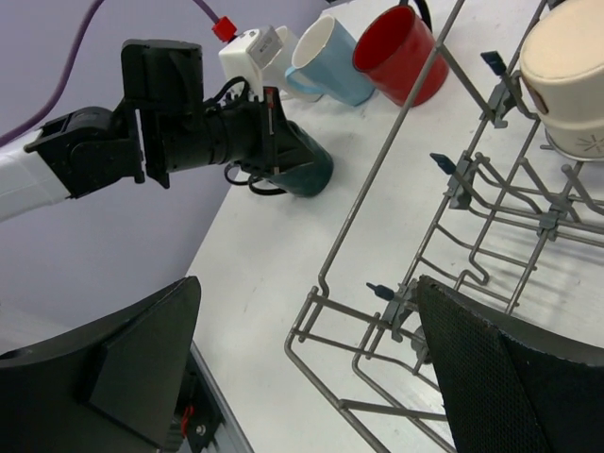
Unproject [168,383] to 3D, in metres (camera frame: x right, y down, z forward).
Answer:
(-0.045, 0.048, 0.116)

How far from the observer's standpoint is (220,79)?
0.754 m

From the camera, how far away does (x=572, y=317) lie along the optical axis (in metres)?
0.269

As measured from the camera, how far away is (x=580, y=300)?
0.884 ft

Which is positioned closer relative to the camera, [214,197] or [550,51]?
[550,51]

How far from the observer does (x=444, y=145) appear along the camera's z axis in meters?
0.415

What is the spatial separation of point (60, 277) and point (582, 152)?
824mm

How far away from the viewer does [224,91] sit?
0.402 meters

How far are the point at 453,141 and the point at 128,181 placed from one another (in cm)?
60.2

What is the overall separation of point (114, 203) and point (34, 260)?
174mm

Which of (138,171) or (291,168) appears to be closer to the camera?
(138,171)

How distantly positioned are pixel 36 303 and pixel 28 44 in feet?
1.496

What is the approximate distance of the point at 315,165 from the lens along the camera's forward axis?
1.688 ft

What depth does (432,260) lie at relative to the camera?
14.66 inches

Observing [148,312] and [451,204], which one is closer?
[148,312]

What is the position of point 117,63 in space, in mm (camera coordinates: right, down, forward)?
(-343, -301, 655)

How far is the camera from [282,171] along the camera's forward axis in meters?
0.449
